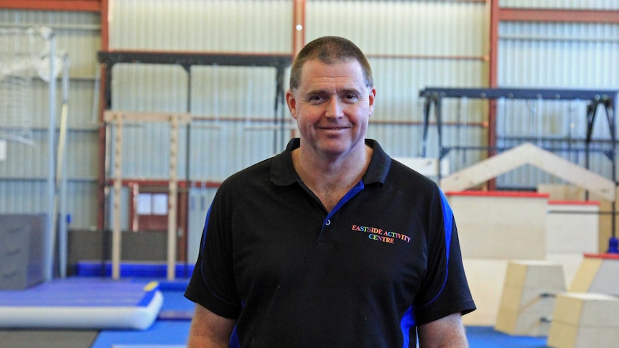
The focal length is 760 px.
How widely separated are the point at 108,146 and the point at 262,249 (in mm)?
11169

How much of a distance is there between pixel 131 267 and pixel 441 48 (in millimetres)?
6793

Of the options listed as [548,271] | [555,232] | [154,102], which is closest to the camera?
[548,271]

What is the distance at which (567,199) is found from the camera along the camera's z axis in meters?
12.6

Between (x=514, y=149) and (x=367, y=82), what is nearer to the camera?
(x=367, y=82)

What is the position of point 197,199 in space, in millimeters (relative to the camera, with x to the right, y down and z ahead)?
(-1802, 414, 12234)

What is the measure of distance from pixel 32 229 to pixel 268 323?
7.45 meters

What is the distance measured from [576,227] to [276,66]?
4.72 metres

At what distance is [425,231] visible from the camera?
1850mm

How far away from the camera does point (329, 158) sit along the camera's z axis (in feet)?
6.01

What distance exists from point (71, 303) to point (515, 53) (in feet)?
31.5

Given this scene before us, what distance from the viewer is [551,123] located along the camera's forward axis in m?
13.7

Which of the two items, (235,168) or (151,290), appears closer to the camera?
(151,290)

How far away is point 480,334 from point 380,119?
7.42 m

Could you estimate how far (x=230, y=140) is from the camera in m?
13.5

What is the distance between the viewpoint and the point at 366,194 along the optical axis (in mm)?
1860

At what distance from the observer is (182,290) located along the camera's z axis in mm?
9719

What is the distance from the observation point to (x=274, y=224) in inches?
72.3

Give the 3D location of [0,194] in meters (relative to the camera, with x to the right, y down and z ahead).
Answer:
(-5.36, 0.36, 13.23)

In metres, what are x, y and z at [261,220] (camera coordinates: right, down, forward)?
(-0.12, 0.11, 1.85)

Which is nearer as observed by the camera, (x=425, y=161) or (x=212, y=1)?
(x=425, y=161)

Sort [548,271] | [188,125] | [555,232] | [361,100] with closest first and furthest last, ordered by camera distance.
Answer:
[361,100], [548,271], [555,232], [188,125]

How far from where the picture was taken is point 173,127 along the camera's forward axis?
9.34 m
